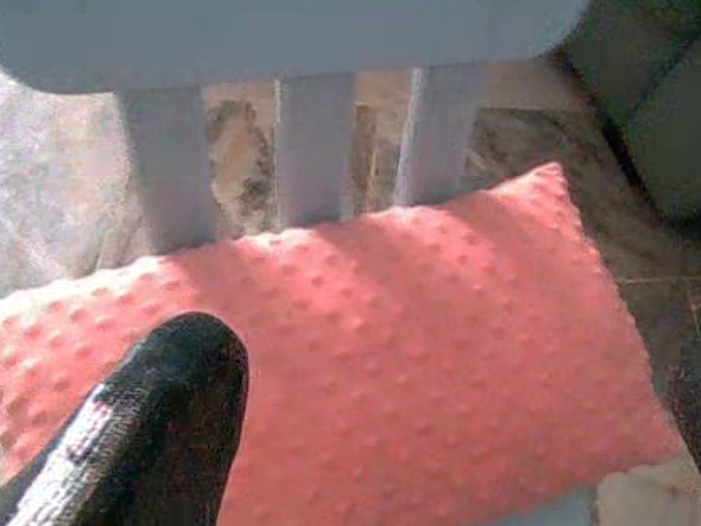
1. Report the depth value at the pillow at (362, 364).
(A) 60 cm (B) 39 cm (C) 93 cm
(B)
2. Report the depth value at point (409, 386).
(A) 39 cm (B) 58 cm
(A)
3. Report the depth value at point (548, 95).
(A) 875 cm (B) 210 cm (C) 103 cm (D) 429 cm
(C)
